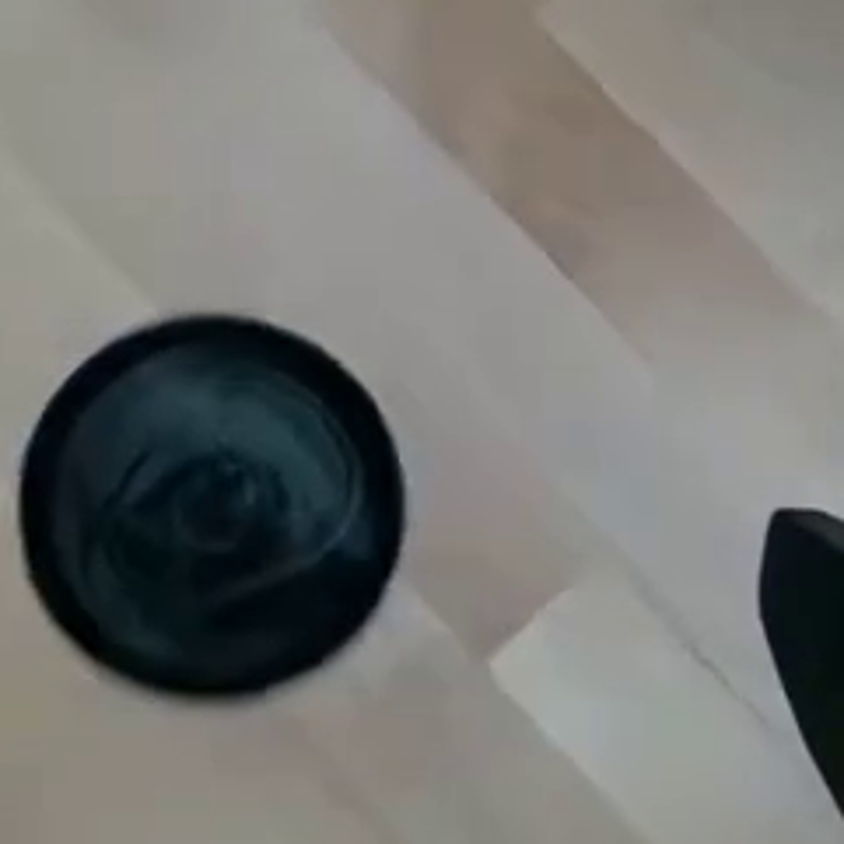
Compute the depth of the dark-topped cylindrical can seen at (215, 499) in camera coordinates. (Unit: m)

0.315

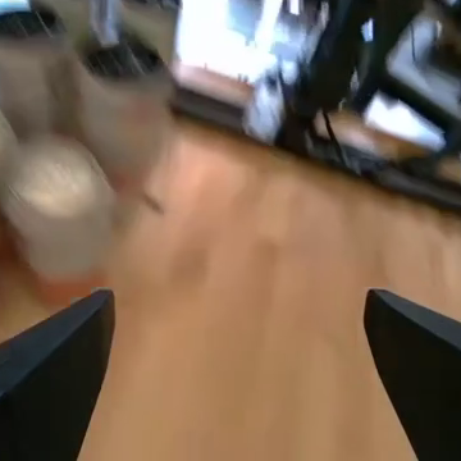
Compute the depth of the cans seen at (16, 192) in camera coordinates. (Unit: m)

0.244

